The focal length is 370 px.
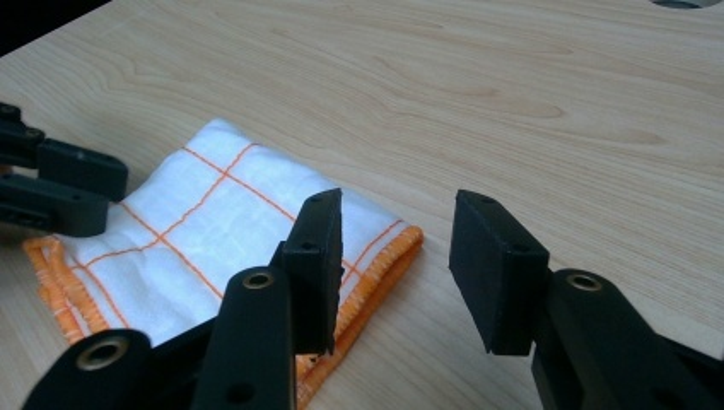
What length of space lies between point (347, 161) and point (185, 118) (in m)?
0.140

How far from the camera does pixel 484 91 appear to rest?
0.786ft

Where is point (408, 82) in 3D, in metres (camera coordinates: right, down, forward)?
(0.033, -0.084, 0.257)

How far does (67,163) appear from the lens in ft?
0.635

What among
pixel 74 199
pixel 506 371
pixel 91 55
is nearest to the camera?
pixel 506 371

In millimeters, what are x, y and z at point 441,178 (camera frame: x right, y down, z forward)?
(43, -14, 201)

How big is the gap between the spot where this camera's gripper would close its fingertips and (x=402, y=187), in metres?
0.092

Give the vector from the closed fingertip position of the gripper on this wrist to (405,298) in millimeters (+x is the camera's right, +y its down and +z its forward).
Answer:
(11, 35, 51)

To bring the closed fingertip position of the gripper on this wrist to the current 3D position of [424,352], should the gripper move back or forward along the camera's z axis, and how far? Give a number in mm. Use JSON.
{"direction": "forward", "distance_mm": 35}

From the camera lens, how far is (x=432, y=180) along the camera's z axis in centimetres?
20.1

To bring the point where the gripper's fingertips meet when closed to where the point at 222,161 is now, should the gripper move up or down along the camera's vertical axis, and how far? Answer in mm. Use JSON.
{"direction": "up", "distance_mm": 30}

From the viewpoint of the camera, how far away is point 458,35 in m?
0.286

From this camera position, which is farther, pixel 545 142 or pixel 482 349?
pixel 545 142

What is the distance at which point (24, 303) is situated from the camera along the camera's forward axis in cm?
19.4

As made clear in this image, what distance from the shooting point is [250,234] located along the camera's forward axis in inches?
6.89

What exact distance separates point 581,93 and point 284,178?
7.29 inches

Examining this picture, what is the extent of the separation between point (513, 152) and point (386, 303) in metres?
0.110

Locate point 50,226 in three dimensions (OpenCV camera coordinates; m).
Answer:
(-0.139, 0.010, 0.165)

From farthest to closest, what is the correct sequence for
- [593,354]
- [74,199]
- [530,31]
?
[530,31], [74,199], [593,354]

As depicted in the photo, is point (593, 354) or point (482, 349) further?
point (482, 349)

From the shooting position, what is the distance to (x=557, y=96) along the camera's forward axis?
8.89 inches

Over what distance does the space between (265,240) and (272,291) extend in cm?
10.8

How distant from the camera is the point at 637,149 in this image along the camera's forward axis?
7.55 inches

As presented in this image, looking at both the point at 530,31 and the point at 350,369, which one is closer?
the point at 350,369

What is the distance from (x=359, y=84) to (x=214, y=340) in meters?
0.236

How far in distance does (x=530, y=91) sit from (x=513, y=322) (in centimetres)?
20.0

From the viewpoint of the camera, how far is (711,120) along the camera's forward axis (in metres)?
0.196
